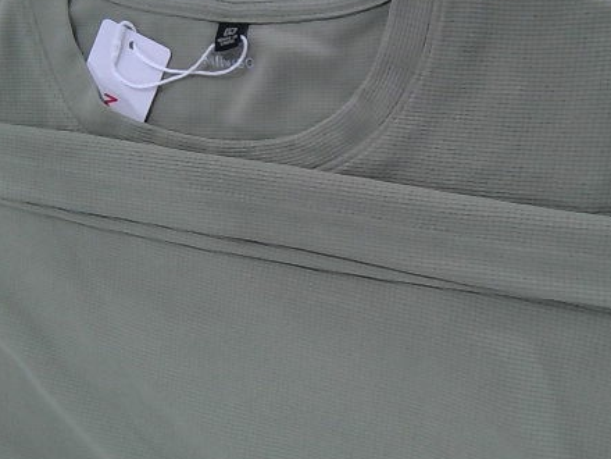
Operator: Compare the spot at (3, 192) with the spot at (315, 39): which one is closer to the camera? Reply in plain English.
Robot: The nearer one is the spot at (315, 39).
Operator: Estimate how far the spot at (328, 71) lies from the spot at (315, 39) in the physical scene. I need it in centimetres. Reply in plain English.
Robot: About 1.5 cm, straight-line.
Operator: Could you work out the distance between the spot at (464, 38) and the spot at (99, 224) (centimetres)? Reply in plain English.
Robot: About 19.5 cm apart.
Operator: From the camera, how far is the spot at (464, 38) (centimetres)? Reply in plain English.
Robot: Looks like 26.9 cm.
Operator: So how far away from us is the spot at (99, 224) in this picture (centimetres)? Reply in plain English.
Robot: Close to 32.2 cm.
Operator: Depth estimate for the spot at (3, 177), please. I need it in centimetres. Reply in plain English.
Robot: I'd say 33.0 cm.
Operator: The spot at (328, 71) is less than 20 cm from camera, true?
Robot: Nope
